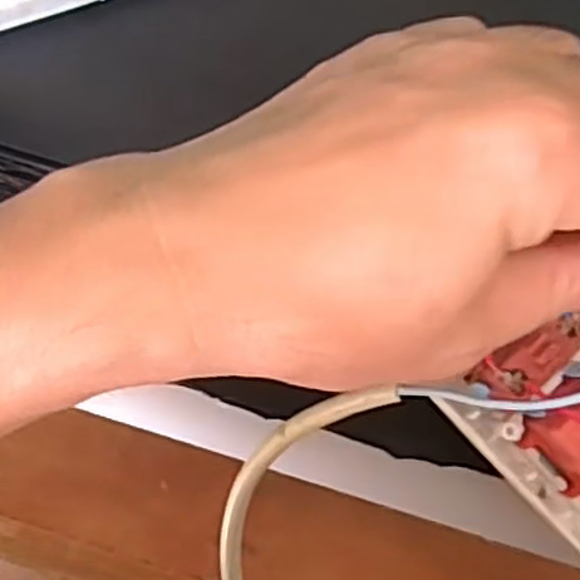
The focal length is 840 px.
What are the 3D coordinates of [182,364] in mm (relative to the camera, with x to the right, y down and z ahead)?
(-22, 15, 170)

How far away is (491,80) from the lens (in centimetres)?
17.0

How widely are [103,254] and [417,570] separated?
0.23 metres

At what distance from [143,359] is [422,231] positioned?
6.0cm

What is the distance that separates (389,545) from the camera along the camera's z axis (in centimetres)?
33.6

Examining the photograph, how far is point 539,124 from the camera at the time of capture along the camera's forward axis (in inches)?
6.50

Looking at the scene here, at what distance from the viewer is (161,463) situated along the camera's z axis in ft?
1.07

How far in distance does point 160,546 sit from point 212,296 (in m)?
0.19

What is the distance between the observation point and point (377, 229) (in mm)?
167

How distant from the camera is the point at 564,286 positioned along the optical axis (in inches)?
8.21

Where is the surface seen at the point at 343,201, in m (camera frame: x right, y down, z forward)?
(0.010, -0.017, 0.169)

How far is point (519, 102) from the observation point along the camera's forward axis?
0.17 metres

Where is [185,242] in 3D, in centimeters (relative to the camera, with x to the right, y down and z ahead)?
(-2.1, -0.9, 16.7)

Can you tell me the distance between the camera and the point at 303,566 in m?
0.34

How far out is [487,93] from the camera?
169 millimetres

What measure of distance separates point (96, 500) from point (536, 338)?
0.18 metres
